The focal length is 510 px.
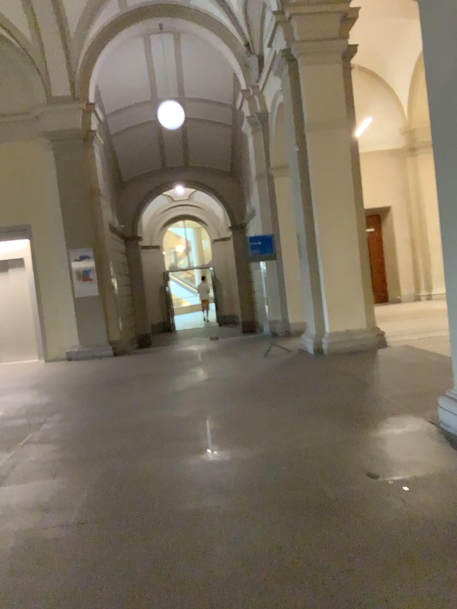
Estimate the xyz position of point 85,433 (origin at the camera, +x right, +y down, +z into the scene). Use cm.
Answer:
(-122, 111, 434)

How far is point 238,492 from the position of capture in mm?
2852

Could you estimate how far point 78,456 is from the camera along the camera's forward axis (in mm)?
3768

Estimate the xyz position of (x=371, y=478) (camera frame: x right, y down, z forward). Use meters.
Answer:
(0.79, 0.98, 2.84)

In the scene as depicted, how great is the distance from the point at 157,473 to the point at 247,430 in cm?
93

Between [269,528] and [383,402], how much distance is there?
2178mm

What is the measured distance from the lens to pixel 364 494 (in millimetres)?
2646

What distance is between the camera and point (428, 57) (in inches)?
128

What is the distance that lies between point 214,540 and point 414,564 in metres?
0.87

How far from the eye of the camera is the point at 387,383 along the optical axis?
4.86 m

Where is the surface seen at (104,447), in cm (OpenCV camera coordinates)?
(-96, 111, 392)

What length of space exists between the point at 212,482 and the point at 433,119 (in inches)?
106

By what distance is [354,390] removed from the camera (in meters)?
4.78

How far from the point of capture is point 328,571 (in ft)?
6.63

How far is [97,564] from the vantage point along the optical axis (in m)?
2.27

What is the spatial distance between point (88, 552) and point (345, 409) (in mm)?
2467

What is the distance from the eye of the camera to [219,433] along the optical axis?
3988mm
